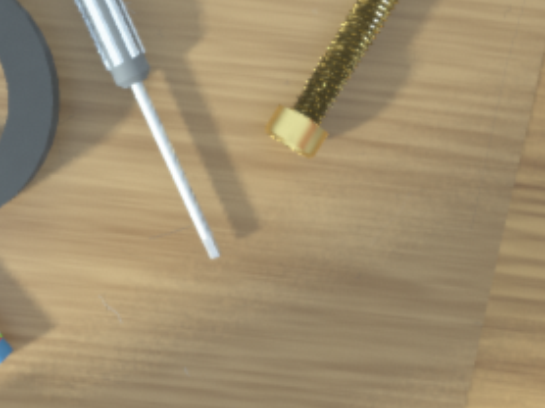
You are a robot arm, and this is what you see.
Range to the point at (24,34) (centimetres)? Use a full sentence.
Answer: The point at (24,34) sits 30.8 cm from the camera.
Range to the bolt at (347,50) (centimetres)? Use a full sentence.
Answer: The bolt at (347,50) sits 33.2 cm from the camera.
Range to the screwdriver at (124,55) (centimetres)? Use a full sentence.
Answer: The screwdriver at (124,55) sits 32.2 cm from the camera.
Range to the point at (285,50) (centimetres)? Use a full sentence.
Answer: The point at (285,50) sits 34.8 cm from the camera.
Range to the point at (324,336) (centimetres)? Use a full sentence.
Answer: The point at (324,336) sits 36.9 cm from the camera.
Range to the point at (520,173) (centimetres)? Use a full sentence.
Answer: The point at (520,173) sits 37.2 cm from the camera.
